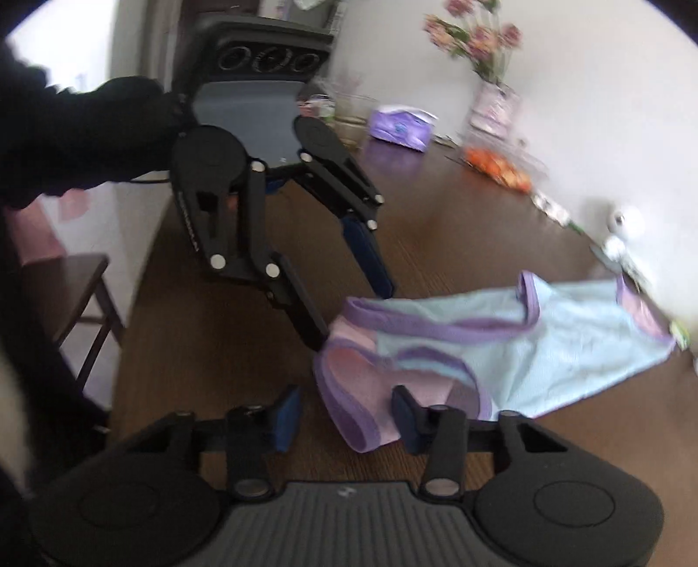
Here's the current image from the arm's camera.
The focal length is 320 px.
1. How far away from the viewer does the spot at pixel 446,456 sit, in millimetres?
67 millimetres
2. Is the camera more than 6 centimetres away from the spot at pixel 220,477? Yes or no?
Yes
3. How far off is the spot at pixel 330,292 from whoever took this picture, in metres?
0.227 metres
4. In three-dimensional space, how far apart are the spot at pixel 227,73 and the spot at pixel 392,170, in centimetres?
43.4 centimetres
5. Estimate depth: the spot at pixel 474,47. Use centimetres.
57.7 centimetres
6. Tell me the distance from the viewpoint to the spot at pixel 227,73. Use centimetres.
10.9 centimetres
